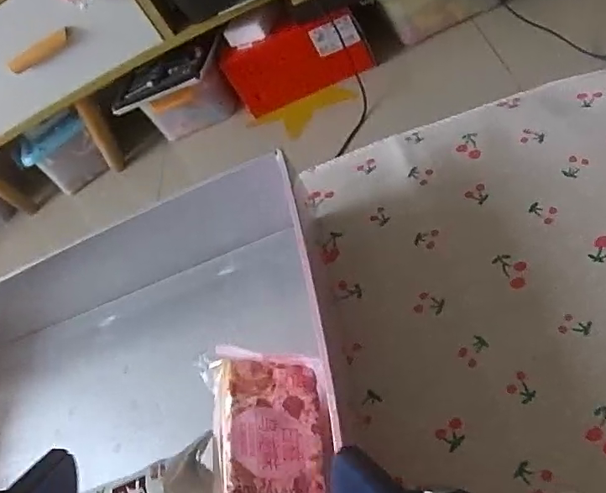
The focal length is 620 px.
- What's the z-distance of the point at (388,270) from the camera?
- around 0.277 meters
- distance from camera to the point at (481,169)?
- around 0.292 meters
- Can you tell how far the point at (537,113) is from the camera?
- around 0.300 meters
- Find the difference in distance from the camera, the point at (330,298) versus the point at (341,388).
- around 0.055 meters
